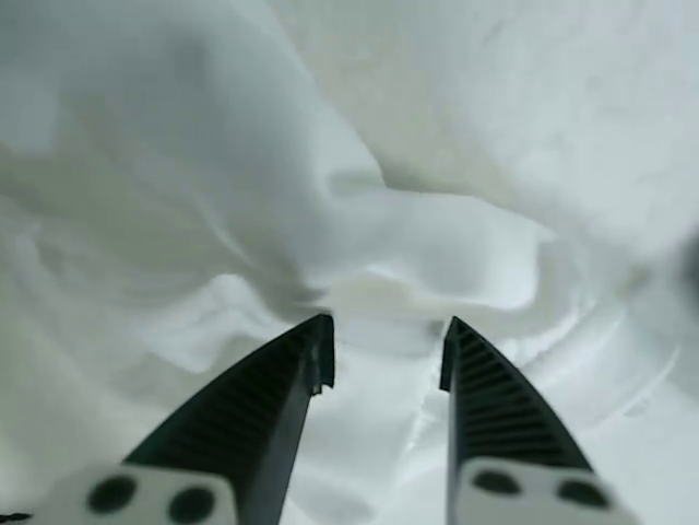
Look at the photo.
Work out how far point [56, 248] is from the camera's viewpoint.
I'd say 15.1 centimeters.

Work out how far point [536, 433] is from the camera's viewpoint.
I'd say 8.9 centimeters.

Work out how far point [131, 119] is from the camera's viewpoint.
I'd say 13.7 centimeters.

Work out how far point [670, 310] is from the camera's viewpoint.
I'd say 15.5 centimeters.

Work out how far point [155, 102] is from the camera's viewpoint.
I'd say 13.3 centimeters.

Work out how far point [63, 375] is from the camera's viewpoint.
I'd say 18.0 centimeters.

